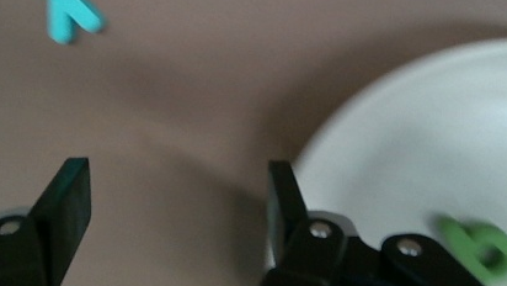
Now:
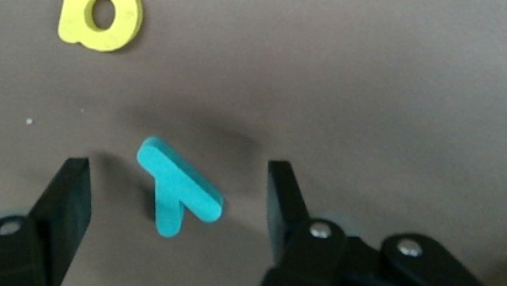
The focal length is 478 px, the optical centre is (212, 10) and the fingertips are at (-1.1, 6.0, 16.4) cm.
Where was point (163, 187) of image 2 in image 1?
[54, 3]
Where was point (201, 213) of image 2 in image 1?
[84, 24]
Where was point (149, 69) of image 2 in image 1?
out of view
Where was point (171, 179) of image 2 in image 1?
out of view
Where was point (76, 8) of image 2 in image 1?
out of view
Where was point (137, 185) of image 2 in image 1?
[34, 0]
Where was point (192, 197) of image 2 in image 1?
[76, 10]
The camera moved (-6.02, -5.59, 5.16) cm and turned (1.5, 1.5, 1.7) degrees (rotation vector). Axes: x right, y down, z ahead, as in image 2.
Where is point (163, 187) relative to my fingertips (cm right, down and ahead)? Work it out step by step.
In image 1: (54, 3)
Lens distortion: small
Without the rotation = (54, 3) rotated by (-1.5, -1.5, -1.7) degrees = (40, 20)
Disparity in y = 20 - 187 = -167 px
Pixels from centre = 20 - 10 = 10 px
Depth = (focal length · move down - pixels from centre · move ahead) / disparity = (478 · (-5.59) - 10 · 5.16) / (-167) = (-2672.02 - 51.6) / (-167) = -2723.62 / (-167) = 16.3 cm
Right of the camera = (x - centre x) · depth / focal length = (163 - 212) · 16.3 / 478 = -1.7 cm
Down from the camera = (y - centre y) · depth / focal length = (187 - 10) · 16.3 / 478 = 6.0 cm
Offset = (right, down, depth) - fingertips = (-1.7, 6.0, 16.3) - (-1.1, 6.0, 16.4) = (-0.6, 0.0, -0.1) cm
Between the fingers? yes
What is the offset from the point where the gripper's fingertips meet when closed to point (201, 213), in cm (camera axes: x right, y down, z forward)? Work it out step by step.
In image 1: (84, 24)
Lens distortion: small
Without the rotation = (84, 24) rotated by (-1.5, -1.5, -1.7) degrees = (71, 41)
Disparity in y = 41 - 213 = -172 px
Pixels from centre = 41 - 10 = 31 px
Depth = (focal length · move down - pixels from centre · move ahead) / disparity = (478 · (-5.59) - 31 · 5.16) / (-172) = (-2672.02 - 159.96) / (-172) = -2831.98 / (-172) = 16.5 cm
Right of the camera = (x - centre x) · depth / focal length = (201 - 212) · 16.5 / 478 = -0.4 cm
Down from the camera = (y - centre y) · depth / focal length = (213 - 10) · 16.5 / 478 = 7.0 cm
Offset = (right, down, depth) - fingertips = (-0.4, 7.0, 16.5) - (-1.1, 6.0, 16.4) = (0.7, 1.0, 0.1) cm
Between the fingers? maybe
